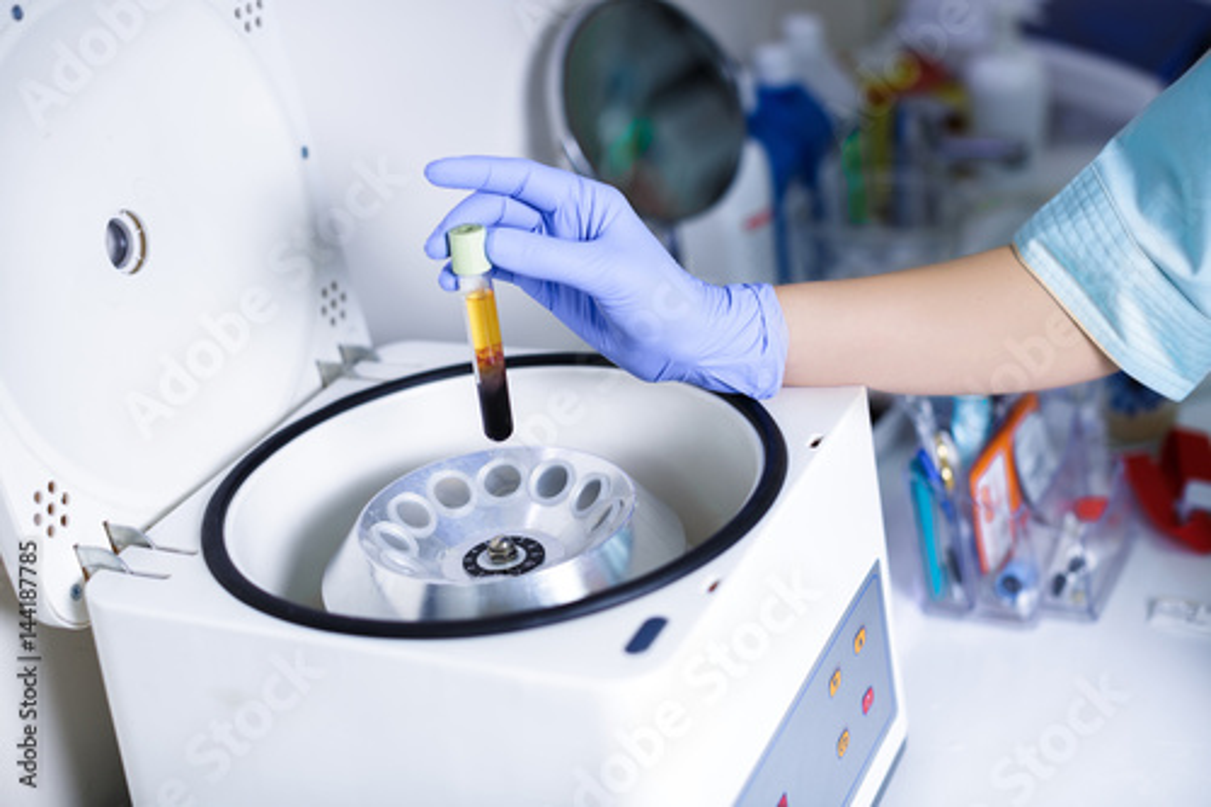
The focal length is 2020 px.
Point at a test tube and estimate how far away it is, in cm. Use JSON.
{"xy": [483, 328], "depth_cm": 91.4}
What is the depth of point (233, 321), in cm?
99.1
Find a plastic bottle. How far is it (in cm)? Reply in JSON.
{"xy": [790, 153], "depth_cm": 155.5}
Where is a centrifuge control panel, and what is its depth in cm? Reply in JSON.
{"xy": [834, 716], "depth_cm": 93.7}
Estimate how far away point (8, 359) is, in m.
0.866
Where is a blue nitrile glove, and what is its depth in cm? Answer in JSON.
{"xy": [613, 275], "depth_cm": 92.6}
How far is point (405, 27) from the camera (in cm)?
121.4
